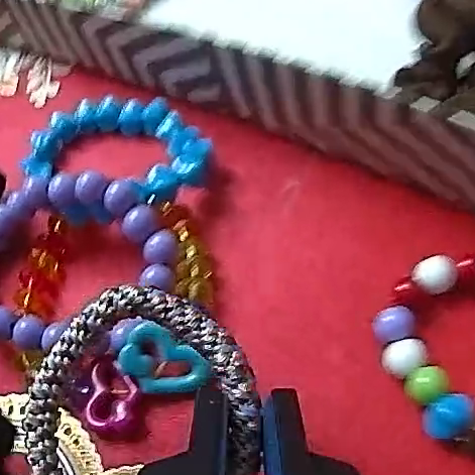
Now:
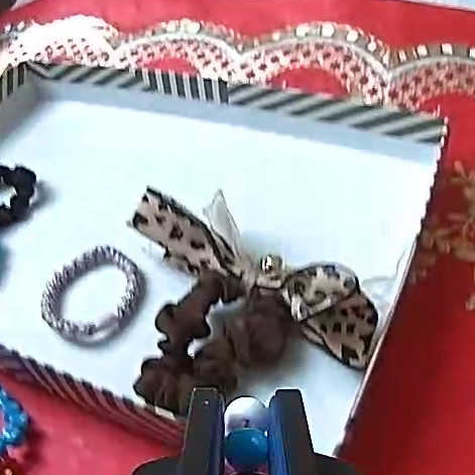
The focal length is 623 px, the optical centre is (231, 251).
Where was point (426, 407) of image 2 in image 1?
out of view
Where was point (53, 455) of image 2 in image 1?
[250, 203]
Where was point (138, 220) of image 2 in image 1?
out of view
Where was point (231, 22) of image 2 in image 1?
out of view
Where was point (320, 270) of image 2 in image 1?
out of view
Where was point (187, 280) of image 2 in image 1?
out of view
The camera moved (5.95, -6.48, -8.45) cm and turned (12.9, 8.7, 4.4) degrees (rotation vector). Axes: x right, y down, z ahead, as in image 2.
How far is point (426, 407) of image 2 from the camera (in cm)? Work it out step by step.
In image 1: out of view, so can't triangulate
Depth ≈ 26.2 cm
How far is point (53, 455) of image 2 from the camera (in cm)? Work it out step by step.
In image 1: (250, 203)
Lens distortion: too large to triangulate
Depth ≈ 26.6 cm
